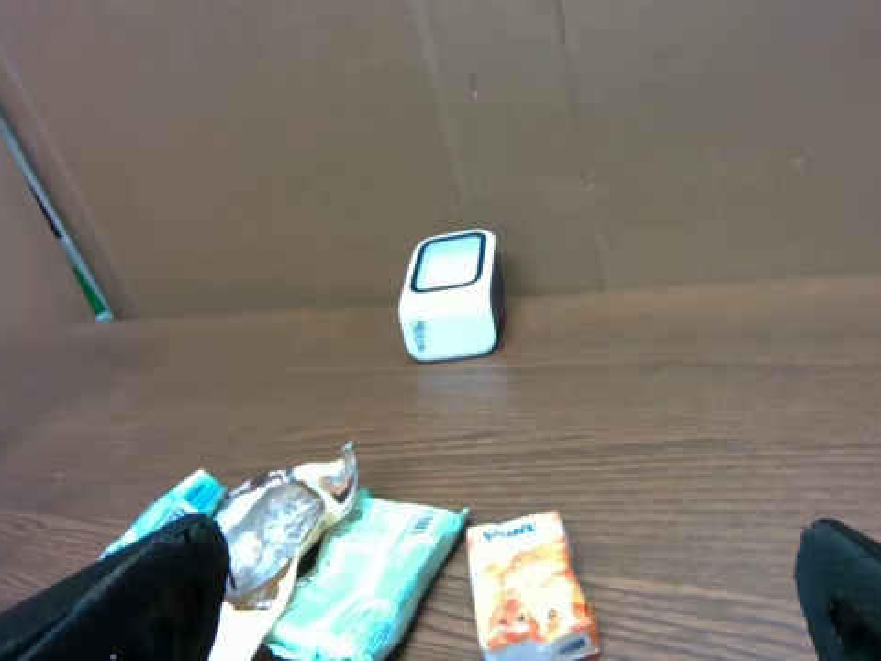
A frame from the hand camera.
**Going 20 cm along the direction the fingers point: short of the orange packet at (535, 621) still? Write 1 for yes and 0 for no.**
0

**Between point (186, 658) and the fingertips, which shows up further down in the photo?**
Point (186, 658).

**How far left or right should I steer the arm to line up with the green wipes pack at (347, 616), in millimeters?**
Left 81 mm.

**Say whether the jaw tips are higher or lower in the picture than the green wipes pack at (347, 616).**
Higher.

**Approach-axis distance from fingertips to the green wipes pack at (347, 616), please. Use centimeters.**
Around 12.9 cm.

